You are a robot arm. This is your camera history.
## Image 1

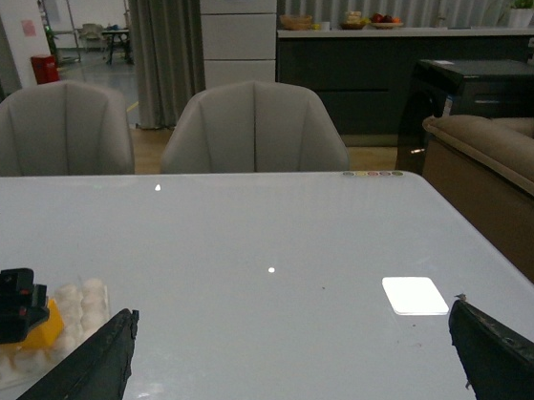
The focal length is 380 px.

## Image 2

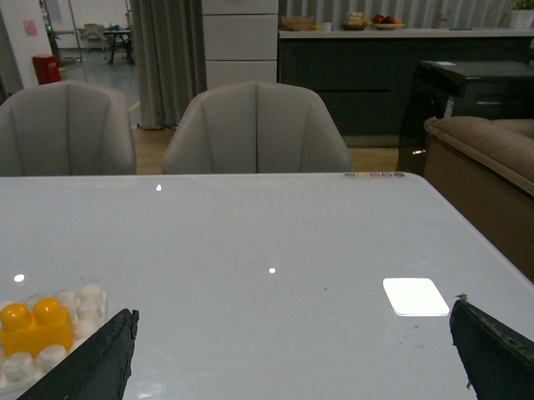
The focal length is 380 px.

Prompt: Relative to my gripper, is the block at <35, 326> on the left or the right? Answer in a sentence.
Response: To reach the block at <35, 326>, the hand has to go left.

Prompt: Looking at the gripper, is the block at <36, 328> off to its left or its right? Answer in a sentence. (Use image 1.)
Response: In the photo, the block at <36, 328> is found to the left of the gripper.

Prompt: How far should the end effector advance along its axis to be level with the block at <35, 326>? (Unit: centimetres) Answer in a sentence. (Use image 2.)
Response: The remaining forward travel before the fingers are even with the block at <35, 326> is 20.0 cm.

